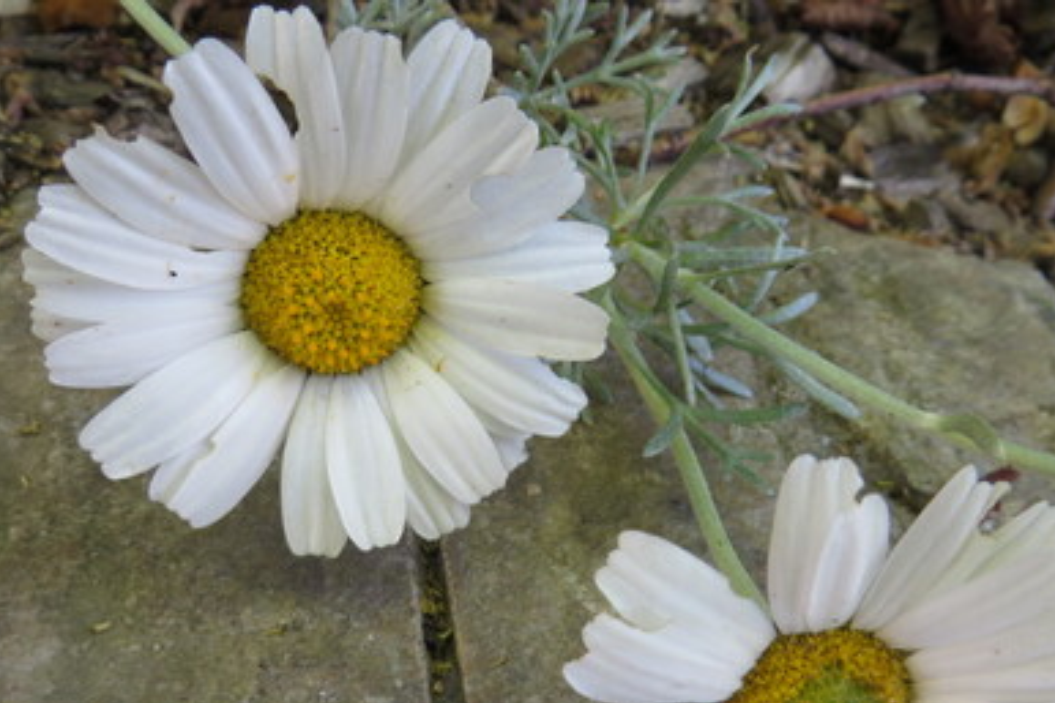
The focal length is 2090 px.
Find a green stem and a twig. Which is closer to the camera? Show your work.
Green stem: pixel (687, 469), depth ≈ 18.1 cm
Twig: pixel (930, 86), depth ≈ 24.1 cm
Depths: 18.1 < 24.1
Answer: green stem
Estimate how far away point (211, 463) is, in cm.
17.5
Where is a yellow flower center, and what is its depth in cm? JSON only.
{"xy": [332, 291], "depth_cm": 17.5}
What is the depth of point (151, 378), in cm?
17.2
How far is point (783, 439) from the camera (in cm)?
20.9
